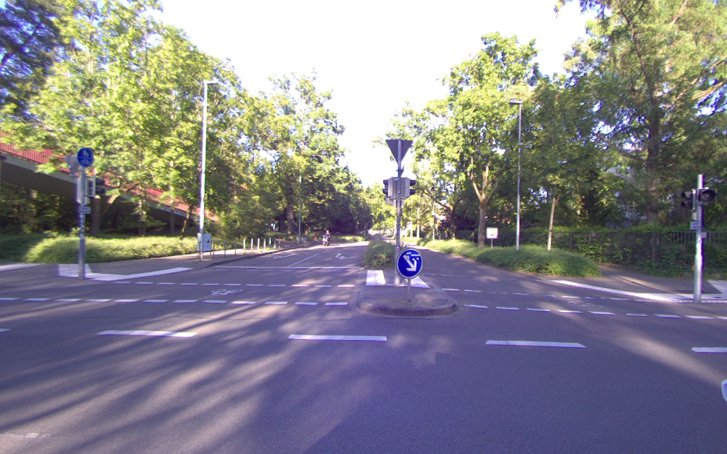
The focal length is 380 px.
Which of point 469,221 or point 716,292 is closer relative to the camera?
point 716,292

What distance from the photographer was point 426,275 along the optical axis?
13.5 meters

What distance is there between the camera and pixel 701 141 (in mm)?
18226

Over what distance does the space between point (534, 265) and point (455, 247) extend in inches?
526

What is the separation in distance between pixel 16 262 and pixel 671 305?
20110 millimetres

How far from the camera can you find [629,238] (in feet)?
60.3

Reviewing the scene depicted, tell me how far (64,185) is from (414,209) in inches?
2083

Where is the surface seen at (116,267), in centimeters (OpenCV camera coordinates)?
(-871, 136, 1364)

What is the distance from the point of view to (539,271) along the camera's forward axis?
16.0 m

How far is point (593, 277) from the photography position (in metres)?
14.7

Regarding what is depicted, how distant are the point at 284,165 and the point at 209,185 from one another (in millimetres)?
12907

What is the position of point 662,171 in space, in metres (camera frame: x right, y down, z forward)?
(16.31, -2.89, 20.67)

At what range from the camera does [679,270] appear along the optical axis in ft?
50.2

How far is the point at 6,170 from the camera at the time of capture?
66.0 ft

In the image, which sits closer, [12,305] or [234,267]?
[12,305]

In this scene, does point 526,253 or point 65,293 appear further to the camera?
point 526,253

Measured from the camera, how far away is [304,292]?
31.5ft

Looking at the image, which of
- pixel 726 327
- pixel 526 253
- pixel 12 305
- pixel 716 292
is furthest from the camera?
pixel 526 253

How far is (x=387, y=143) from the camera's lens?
11529 mm

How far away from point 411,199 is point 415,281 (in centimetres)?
5956

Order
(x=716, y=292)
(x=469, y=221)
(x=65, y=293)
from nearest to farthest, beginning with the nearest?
(x=65, y=293), (x=716, y=292), (x=469, y=221)

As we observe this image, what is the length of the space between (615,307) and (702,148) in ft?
49.8

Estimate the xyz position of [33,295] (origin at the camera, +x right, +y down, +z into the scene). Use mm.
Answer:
(-7432, 1475, 8735)
